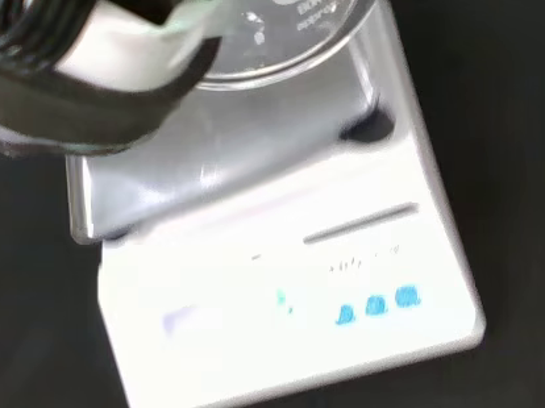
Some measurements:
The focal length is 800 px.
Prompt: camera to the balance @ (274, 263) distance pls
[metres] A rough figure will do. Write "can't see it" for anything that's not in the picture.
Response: 0.41 metres

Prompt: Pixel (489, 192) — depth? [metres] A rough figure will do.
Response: 0.43 metres

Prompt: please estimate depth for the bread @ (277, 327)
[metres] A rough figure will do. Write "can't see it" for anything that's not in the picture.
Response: can't see it

